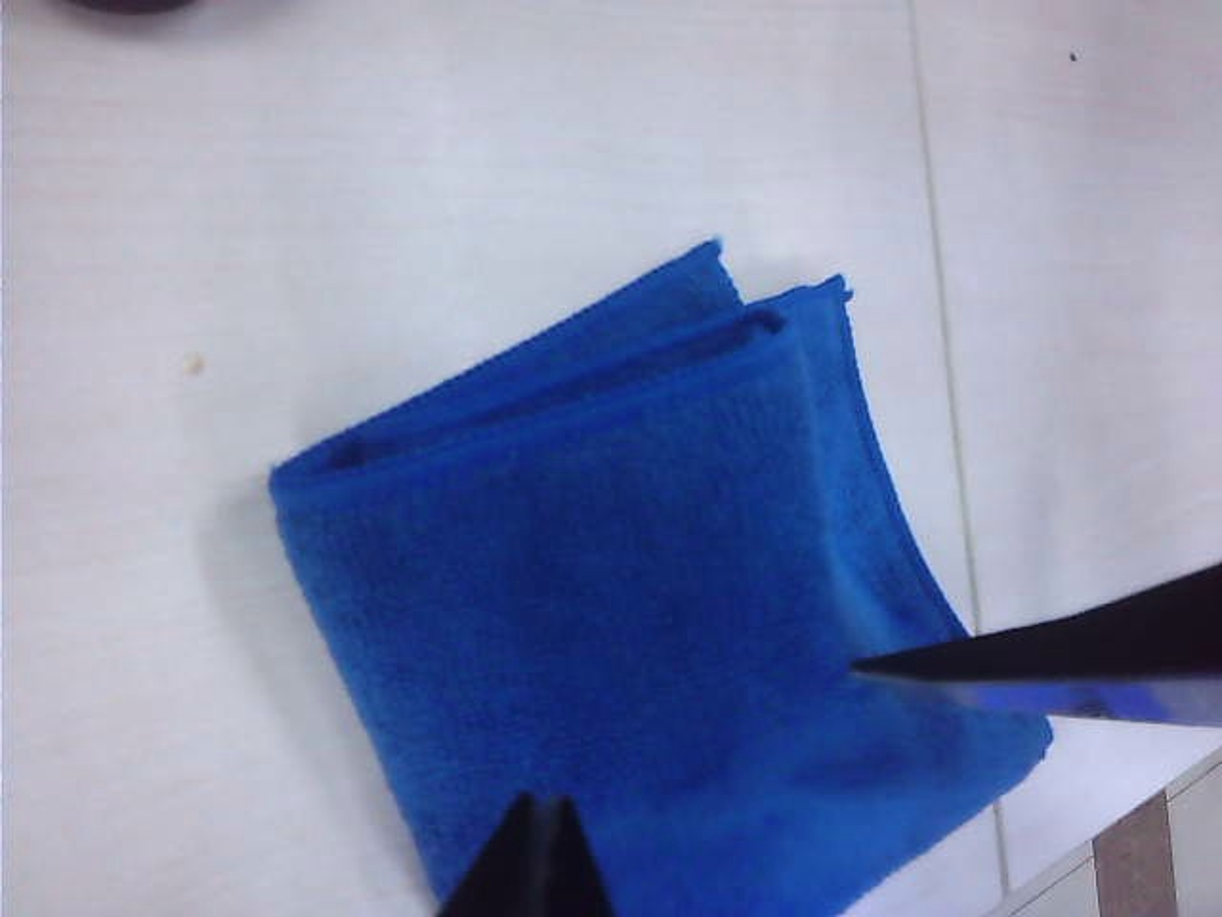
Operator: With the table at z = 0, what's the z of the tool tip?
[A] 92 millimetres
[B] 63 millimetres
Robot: [A]
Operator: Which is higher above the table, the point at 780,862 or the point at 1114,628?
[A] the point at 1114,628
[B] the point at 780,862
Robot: [A]
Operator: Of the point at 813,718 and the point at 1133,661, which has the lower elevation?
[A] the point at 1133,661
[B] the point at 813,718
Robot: [B]
